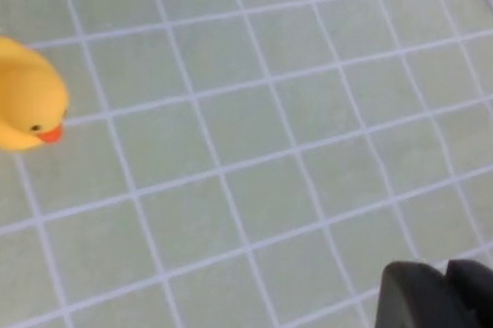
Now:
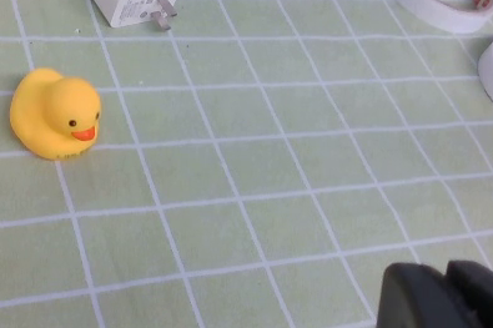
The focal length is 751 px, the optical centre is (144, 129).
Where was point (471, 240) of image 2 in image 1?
[453, 185]
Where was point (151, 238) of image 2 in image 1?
[127, 236]
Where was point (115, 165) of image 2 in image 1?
[83, 145]
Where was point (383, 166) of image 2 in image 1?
[372, 105]
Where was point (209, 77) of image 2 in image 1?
[186, 8]
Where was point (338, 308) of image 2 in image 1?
[320, 289]
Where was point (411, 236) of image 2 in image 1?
[395, 190]
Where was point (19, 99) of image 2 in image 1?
out of view
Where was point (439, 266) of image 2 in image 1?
[421, 222]
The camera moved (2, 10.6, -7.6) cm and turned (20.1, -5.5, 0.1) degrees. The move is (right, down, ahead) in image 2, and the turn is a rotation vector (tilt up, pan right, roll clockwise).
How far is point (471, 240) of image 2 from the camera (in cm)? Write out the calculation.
In image 1: (453, 185)
Lens distortion: small
Corrected for the turn = (453, 185) rotated by (-20.1, 5.5, -0.1) degrees = (578, 479)
Disparity in y = 479 - 240 = 239 px
Pixels from centre = 479 - 129 = 350 px
Depth = (focal length × move down - pixels from centre × move ahead) / disparity = (751 × 10.6 - 350 × (-7.6)) / 239 = (7960.6 - (-2660)) / 239 = 10620.6 / 239 = 44.4 cm
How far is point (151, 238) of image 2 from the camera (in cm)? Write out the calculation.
In image 1: (127, 236)
Lens distortion: small
Corrected for the turn = (127, 236) rotated by (-20.1, 5.5, -0.1) degrees = (203, 533)
Disparity in y = 533 - 238 = 295 px
Pixels from centre = 533 - 129 = 404 px
Depth = (focal length × move down - pixels from centre × move ahead) / disparity = (751 × 10.6 - 404 × (-7.6)) / 295 = (7960.6 - (-3070.4)) / 295 = 11031 / 295 = 37.4 cm
